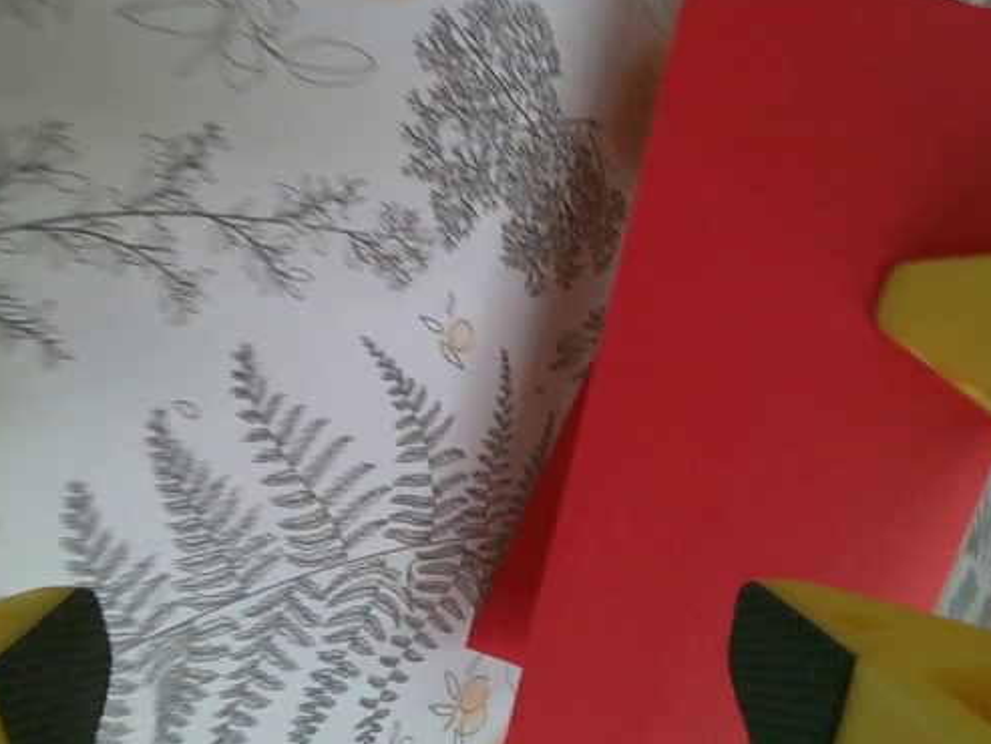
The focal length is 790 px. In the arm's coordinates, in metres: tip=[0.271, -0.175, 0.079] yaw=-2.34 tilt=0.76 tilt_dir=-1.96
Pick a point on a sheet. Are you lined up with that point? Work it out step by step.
Sheet: at (760, 370)
Going straight down, the gripper lands at: (177, 471)
Gap right in the image ≈ 0.108 m
Gap up in the image ≈ 0.010 m
Image right, in the arm's axes = (cos(yaw), sin(yaw)) = (cos(-2.34), sin(-2.34)) = (-0.696, -0.718)
Image up, in the arm's axes = (-sin(yaw), cos(yaw)) = (0.718, -0.696)
Move = gap right · image right + gap up · image up = 0.108 · (-0.696, -0.718) + 0.010 · (0.718, -0.696) = (-0.068, -0.085) m
Goal = tip + move = (0.271, -0.175) + (-0.068, -0.085) = (0.203, -0.260) m
Distance to move = √((-0.068)² + (-0.085)²) = 0.109 m
Lined up (within 0.02 m)? 0.109 ≥ 0.02, so no
